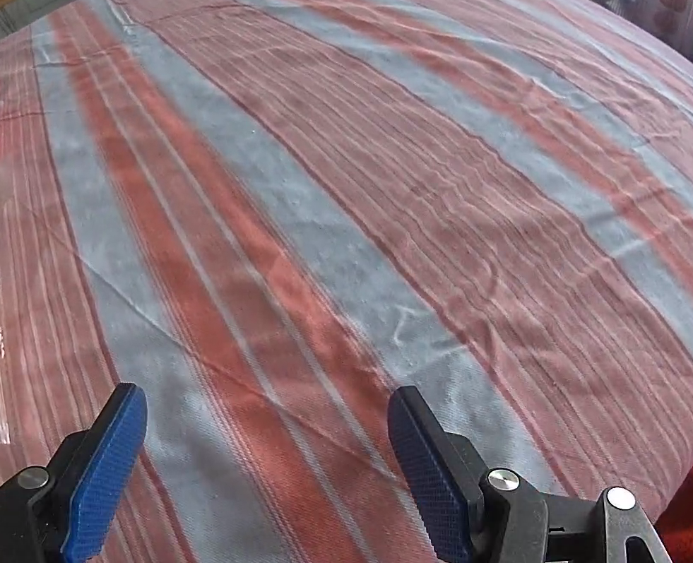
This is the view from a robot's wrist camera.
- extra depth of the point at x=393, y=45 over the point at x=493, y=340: 4.6 inches
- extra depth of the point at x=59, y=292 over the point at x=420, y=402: 2.0 inches
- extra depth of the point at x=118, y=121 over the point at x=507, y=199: 1.7 inches
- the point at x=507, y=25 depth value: 11.5 inches
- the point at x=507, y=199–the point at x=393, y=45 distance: 5.9 inches
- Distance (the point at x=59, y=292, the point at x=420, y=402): 6.0 inches
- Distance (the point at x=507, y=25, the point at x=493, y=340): 11.0 inches
